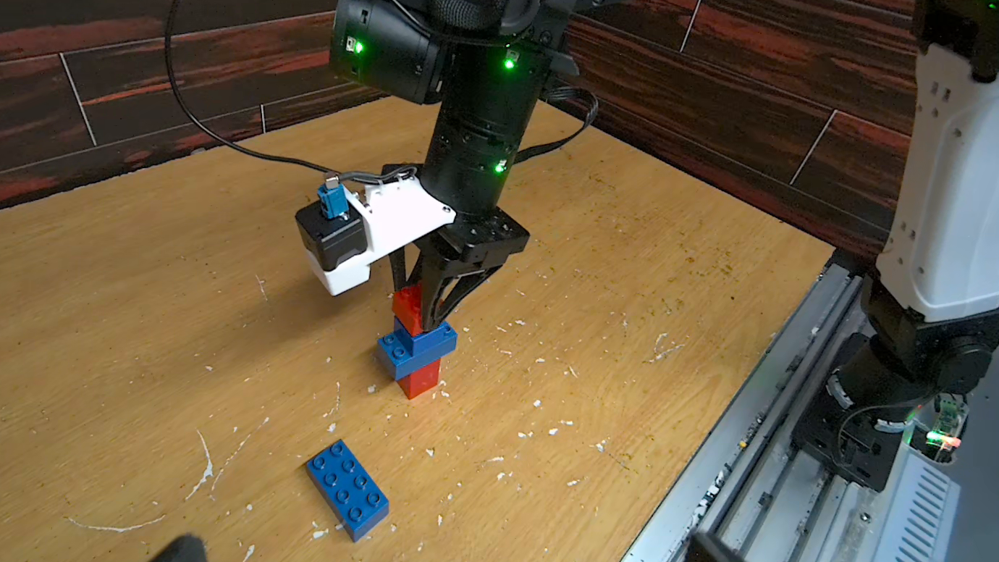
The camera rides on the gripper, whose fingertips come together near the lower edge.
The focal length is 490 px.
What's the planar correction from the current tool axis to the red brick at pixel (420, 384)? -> 1.2 centimetres left / 18.9 centimetres down
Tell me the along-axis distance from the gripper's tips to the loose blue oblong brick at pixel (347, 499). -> about 18.5 centimetres
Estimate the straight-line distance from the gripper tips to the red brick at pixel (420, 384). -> about 34.6 centimetres
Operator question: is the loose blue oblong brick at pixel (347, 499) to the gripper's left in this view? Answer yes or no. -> yes
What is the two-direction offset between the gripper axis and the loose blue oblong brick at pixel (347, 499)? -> 6.3 centimetres left / 20.4 centimetres down
